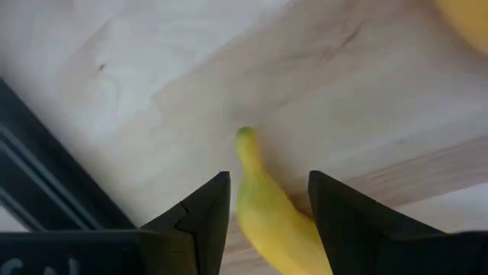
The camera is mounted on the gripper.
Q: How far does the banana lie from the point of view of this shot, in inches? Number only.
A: 5.3
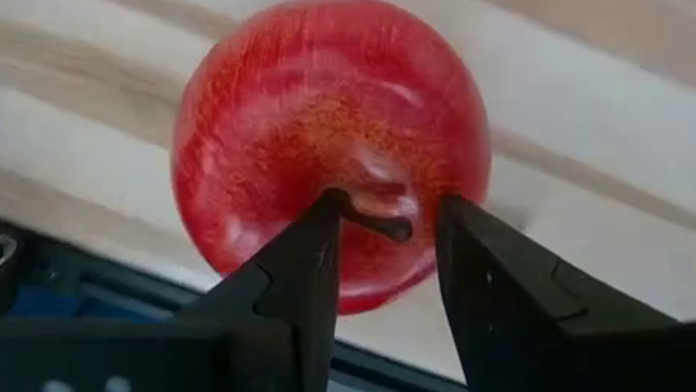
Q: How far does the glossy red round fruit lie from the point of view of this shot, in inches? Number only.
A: 4.0
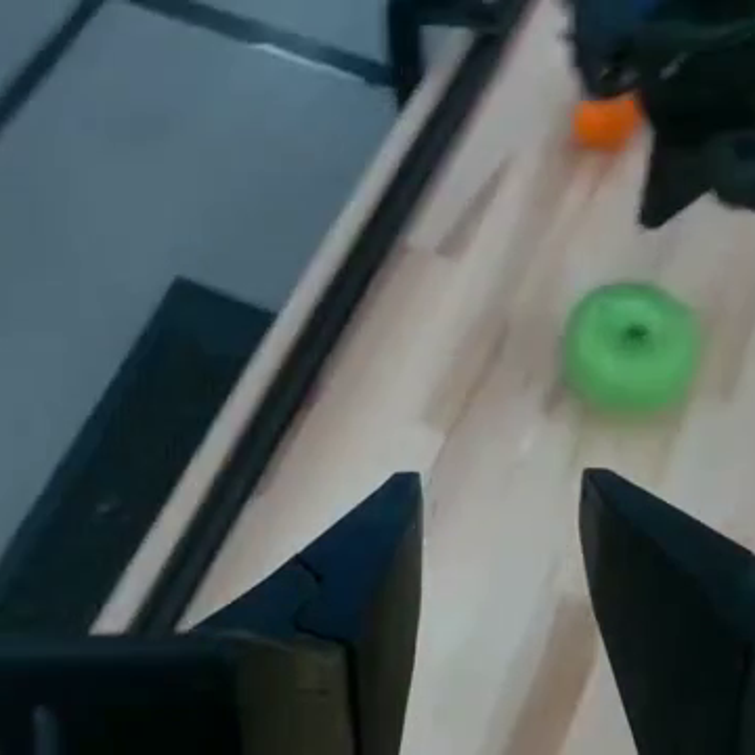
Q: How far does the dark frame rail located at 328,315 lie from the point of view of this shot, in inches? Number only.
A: 18.0
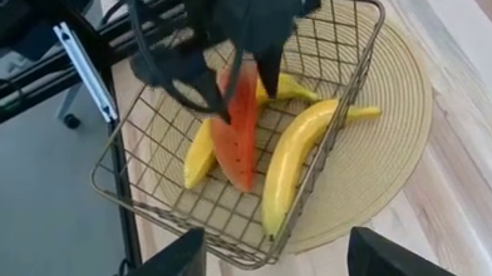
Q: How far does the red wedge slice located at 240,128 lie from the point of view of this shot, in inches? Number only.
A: 17.9
